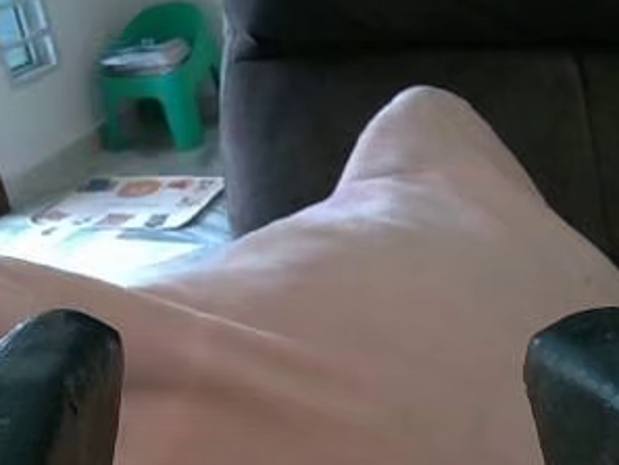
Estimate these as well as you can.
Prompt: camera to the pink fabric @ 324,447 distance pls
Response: 25.9 centimeters

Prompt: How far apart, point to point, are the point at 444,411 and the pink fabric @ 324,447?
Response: 5.3 centimeters

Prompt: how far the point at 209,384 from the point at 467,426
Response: 9.4 centimeters

